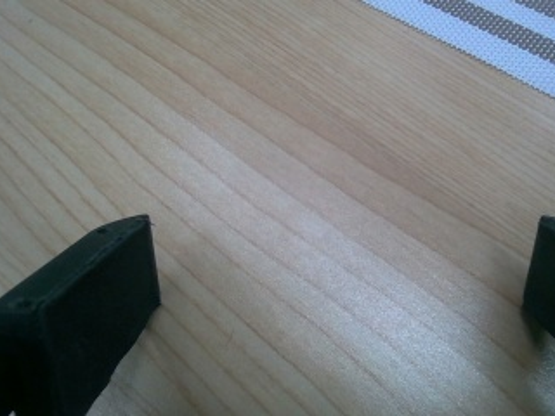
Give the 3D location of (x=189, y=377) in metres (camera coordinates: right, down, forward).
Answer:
(-0.021, 0.041, 0.093)

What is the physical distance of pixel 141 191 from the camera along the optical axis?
116mm

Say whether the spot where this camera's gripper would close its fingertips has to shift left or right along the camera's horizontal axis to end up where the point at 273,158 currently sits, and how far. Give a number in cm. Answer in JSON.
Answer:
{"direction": "left", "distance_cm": 1.9}

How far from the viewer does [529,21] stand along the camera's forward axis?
135 millimetres

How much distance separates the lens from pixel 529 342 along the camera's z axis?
0.294 ft

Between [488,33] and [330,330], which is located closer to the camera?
[330,330]

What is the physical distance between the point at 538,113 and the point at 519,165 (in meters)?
0.023

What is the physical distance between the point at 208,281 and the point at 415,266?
0.056 m

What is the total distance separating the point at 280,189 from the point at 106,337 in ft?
0.198

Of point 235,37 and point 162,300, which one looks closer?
point 162,300

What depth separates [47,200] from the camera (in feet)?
0.384

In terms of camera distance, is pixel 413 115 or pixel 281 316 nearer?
pixel 281 316

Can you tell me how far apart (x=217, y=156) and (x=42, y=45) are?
0.280ft

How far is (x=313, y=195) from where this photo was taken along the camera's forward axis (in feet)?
0.365

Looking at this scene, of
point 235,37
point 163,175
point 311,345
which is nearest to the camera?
point 311,345

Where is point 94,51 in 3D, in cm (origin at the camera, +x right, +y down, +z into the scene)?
(-6.7, -5.8, 14.3)

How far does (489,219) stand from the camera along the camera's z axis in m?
0.104

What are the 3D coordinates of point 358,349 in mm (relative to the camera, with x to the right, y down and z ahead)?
(20, 35, 93)

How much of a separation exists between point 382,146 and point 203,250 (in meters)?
0.063

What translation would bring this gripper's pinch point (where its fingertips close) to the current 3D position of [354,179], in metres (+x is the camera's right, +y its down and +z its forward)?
(0.006, -0.015, 0.001)

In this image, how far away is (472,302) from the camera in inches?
3.73

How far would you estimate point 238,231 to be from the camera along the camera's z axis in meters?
0.108

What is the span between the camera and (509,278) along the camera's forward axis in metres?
0.097

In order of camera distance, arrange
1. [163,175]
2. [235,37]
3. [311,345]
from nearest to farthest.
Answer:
1. [311,345]
2. [163,175]
3. [235,37]

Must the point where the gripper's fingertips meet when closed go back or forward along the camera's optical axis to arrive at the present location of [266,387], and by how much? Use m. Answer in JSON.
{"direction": "back", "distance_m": 0.021}

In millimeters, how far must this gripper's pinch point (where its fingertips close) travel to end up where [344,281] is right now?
18
